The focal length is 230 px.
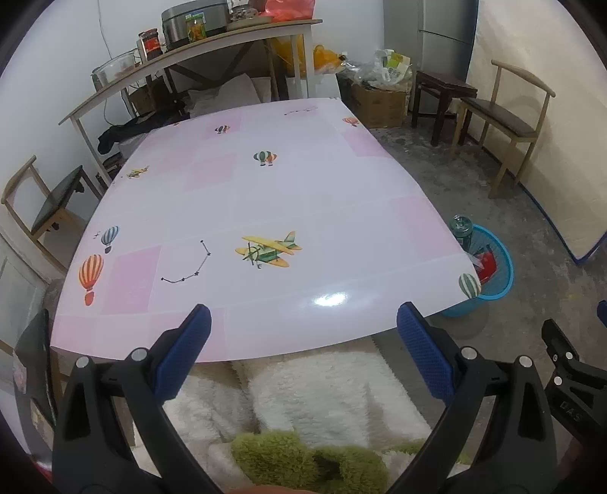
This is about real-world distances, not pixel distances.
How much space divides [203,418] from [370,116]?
1628 mm

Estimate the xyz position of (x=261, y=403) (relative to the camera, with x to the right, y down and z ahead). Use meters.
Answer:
(-0.041, 0.153, 0.181)

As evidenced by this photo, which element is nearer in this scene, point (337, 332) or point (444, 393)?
point (444, 393)

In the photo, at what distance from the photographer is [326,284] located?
0.704ft

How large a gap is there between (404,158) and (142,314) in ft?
4.350

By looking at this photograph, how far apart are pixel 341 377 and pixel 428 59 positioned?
1.934m

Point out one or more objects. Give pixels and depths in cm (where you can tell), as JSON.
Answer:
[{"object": "blue basket", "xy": [501, 274], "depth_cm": 49.5}, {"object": "table", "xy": [266, 198], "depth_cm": 29.9}, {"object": "wooden chair", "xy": [508, 122]}, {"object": "fluffy white blanket", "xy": [323, 388], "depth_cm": 17.3}, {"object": "green bottle", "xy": [462, 228], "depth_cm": 50.5}, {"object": "shelf", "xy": [182, 53]}]

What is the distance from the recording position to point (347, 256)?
0.232m

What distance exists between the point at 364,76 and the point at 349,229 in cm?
154.8

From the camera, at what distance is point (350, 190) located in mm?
295

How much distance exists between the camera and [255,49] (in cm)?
120.8

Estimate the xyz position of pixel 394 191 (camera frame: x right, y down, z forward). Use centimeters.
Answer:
(11.9, -6.7, 28.9)

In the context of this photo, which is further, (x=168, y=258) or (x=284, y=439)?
(x=168, y=258)

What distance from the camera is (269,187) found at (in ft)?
1.025

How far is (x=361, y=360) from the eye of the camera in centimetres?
18.9

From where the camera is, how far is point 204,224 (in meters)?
0.280

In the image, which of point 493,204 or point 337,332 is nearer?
point 337,332

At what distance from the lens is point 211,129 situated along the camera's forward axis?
19.36 inches
